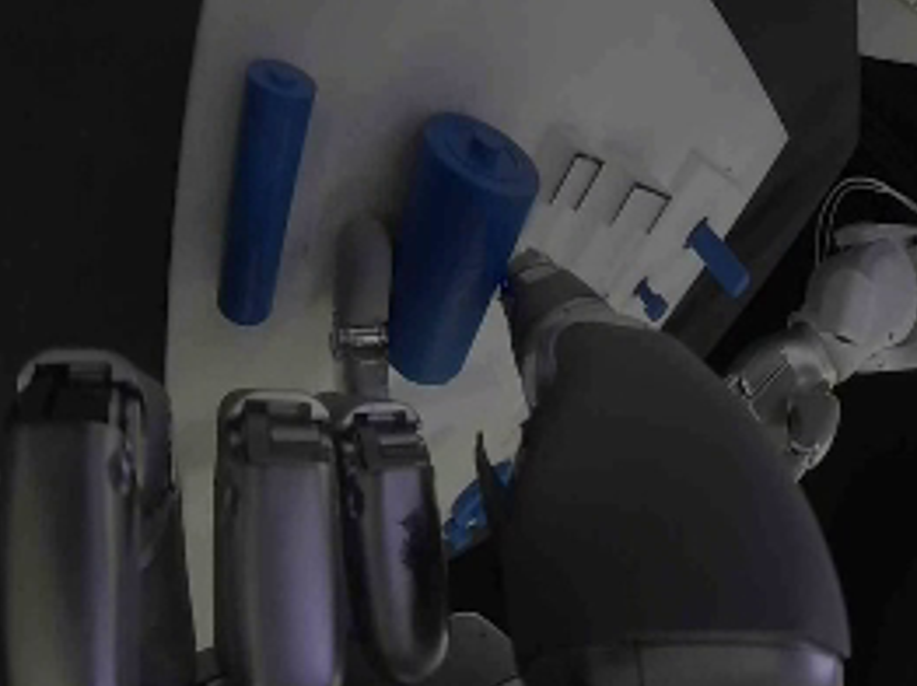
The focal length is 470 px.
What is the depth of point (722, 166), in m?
0.25
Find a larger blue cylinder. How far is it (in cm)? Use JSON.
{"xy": [474, 190], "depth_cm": 10.6}
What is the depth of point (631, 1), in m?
0.13
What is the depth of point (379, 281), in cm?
12.8
